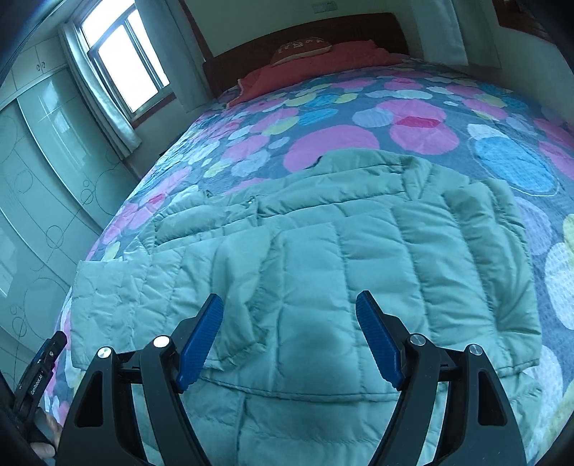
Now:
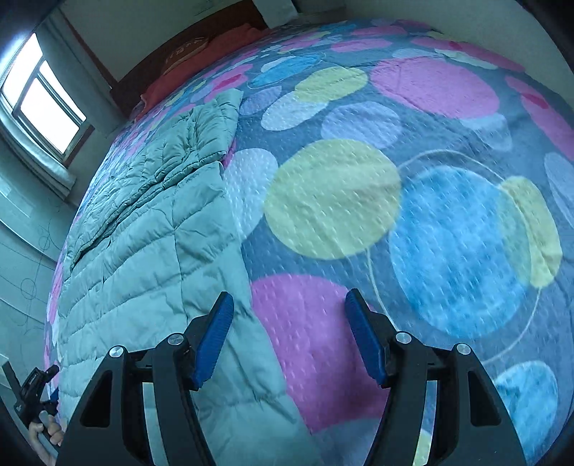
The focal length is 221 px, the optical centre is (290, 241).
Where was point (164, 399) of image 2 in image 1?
on the gripper
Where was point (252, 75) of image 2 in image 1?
[463, 136]
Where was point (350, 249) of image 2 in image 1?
out of view
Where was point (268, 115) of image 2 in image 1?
[553, 283]
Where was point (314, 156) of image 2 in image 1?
out of view
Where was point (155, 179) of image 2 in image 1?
hidden
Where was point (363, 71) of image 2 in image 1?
out of view
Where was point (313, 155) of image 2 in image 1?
out of view
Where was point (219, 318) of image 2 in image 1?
on the gripper
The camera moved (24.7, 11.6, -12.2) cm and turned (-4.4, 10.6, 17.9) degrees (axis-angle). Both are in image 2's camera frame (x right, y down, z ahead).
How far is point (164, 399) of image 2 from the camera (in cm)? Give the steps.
Same point in image 1: it moves with the camera, so can't triangulate
Estimated depth ~ 4.2 cm
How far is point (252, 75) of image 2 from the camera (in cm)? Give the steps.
Same point in image 1: (463, 136)
Lens distortion: too large to triangulate
Estimated depth ~ 38.3 cm
